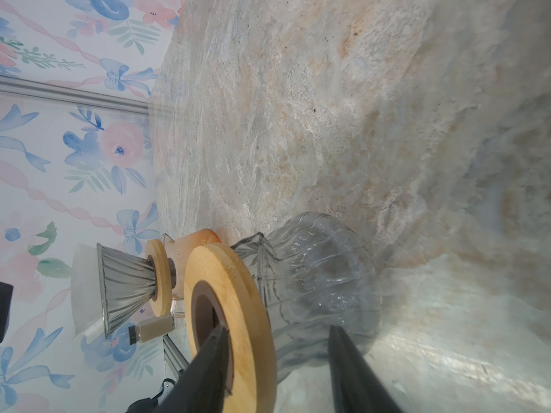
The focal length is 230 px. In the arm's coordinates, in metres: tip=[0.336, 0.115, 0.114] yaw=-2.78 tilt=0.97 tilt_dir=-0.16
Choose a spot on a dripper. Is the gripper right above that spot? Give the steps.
Dripper: at (122, 282)
Spot straight below the gripper: (393, 280)
Error right in the image ~ -0.249 m
Error up in the image ~ -0.039 m
Image right, in the arm's axes = (cos(yaw), sin(yaw)) = (cos(-2.78), sin(-2.78)) = (-0.935, -0.354)
Image up, in the arm's axes = (-sin(yaw), cos(yaw)) = (0.354, -0.935)
Move = error right * image right + error up * image up = -0.249 * (-0.935, -0.354) + (-0.039) * (0.354, -0.935) = (0.219, 0.125) m
Goal = tip + move = (0.336, 0.115) + (0.219, 0.125) = (0.555, 0.240) m
Distance to move = sqrt(0.219**2 + 0.125**2) = 0.252 m
Lined up (within 0.02 m)? 0.252 >= 0.02, so no
